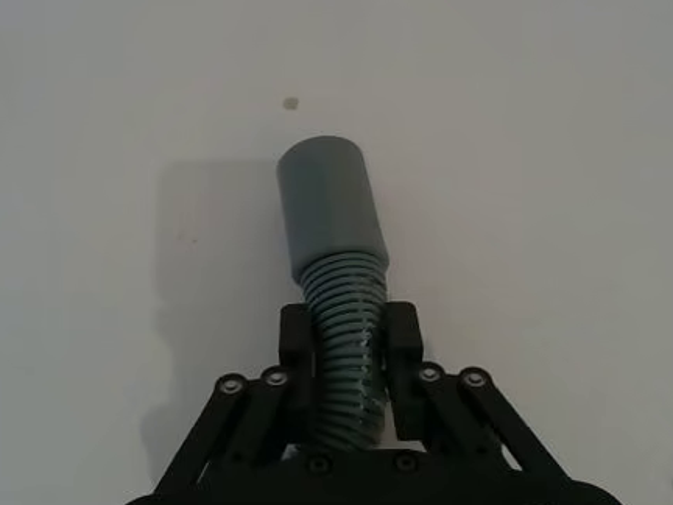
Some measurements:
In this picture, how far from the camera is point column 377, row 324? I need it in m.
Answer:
Its depth is about 0.169 m.
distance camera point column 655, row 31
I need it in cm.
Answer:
22.8 cm.
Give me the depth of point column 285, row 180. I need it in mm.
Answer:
It's 188 mm away.
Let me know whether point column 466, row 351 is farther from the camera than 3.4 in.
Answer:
Yes
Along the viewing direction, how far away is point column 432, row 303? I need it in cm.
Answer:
18.6 cm or so.
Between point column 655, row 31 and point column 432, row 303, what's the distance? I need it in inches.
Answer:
~5.5 in
